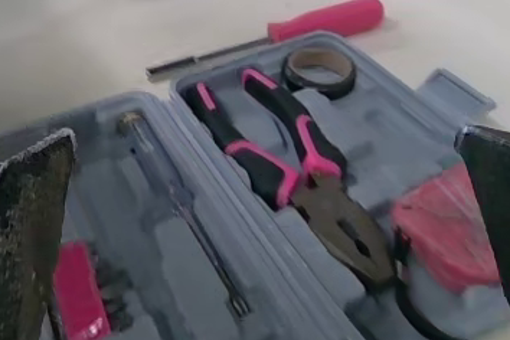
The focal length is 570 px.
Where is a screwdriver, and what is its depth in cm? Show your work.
Position in the image: (350, 18)
Edges: (146, 71), (384, 9)
Apparent size = √((384 − 146)² + (71 − 9)²) = 246 px
Actual size ≈ 17.4 cm
Depth = focal length × actual size / apparent size = 570 × 17.4 / 246 = 40.3 cm
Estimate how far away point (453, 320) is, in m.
0.211
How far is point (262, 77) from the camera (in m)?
0.326
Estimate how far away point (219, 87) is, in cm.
33.2
